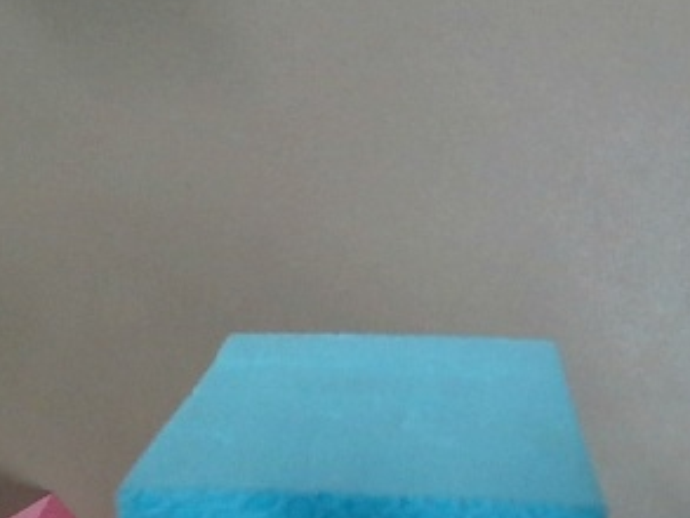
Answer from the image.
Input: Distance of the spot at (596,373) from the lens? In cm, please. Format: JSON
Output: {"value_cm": 47}
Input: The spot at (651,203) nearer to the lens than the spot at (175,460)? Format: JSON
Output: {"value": false}
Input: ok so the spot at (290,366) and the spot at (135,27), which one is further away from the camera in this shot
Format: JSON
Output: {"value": "spot at (135,27)"}
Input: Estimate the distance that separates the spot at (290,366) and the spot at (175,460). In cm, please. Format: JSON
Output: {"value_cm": 3}
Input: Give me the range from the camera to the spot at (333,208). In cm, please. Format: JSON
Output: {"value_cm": 45}
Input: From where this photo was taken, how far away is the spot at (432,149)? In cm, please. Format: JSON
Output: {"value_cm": 44}
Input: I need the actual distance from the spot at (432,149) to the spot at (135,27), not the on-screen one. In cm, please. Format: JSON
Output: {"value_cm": 15}
